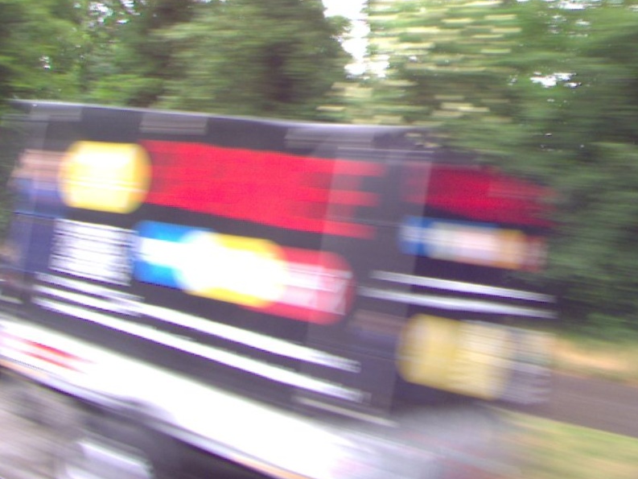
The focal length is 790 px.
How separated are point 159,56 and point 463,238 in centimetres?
1563

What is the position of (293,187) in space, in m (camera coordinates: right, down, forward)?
(-0.12, -0.24, 3.92)

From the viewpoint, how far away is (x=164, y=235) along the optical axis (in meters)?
4.51

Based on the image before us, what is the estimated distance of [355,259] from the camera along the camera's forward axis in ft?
11.8

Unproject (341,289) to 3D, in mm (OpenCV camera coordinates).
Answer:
(107, 219, 3600)

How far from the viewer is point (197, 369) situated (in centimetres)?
413

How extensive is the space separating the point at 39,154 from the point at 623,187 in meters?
9.07

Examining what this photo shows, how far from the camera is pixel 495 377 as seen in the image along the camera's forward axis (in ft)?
14.4

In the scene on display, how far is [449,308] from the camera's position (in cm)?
405

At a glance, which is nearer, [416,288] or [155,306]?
[416,288]

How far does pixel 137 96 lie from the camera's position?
59.0 ft

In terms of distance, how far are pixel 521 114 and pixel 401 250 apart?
1160 cm

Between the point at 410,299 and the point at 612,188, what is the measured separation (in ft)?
35.4

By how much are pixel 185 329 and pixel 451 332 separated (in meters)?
1.40

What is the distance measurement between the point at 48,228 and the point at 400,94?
7.83m

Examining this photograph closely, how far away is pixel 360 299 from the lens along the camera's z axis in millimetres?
3554

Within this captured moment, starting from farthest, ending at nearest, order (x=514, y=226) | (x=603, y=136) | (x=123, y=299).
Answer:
(x=603, y=136) → (x=123, y=299) → (x=514, y=226)

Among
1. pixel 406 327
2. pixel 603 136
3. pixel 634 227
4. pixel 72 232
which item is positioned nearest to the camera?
pixel 406 327

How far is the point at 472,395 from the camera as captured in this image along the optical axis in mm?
4245

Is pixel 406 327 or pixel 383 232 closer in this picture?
pixel 383 232

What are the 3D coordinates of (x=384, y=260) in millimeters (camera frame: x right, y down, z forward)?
(300, 91, 3561)

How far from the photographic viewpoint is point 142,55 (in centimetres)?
1827
